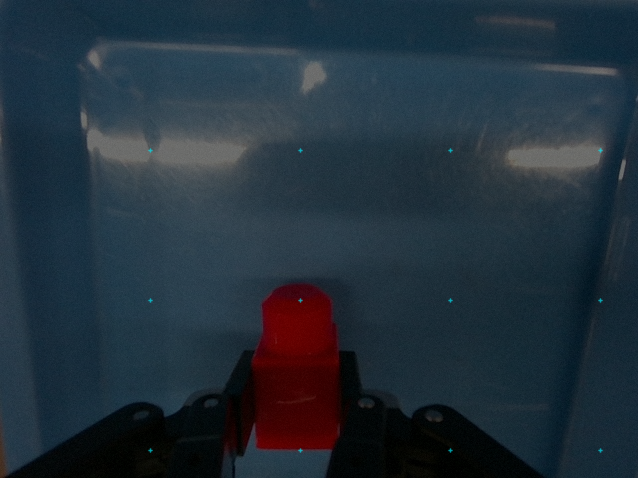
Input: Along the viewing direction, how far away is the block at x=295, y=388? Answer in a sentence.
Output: The range from the camera to the block at x=295, y=388 is 132 mm.
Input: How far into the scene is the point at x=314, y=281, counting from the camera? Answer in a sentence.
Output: The distance from the camera to the point at x=314, y=281 is 164 mm.
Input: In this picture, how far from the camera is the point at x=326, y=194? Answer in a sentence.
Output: Seen from the camera, the point at x=326, y=194 lies at a depth of 157 mm.
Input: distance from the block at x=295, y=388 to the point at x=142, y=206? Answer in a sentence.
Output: The 3D distance between the block at x=295, y=388 and the point at x=142, y=206 comes to 95 mm.
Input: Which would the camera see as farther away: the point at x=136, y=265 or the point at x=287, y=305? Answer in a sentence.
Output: Of the point at x=136, y=265 and the point at x=287, y=305, the more remote from the camera is the point at x=136, y=265.
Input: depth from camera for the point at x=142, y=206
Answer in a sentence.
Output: Judging by eye, the point at x=142, y=206 is 157 mm from the camera.
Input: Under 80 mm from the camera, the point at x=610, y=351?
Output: No.
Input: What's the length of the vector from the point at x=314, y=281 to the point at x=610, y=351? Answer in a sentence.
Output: As the crow flies, the point at x=314, y=281 to the point at x=610, y=351 is 130 mm.
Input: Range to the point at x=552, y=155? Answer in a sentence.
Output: The photo places the point at x=552, y=155 at a depth of 153 mm.
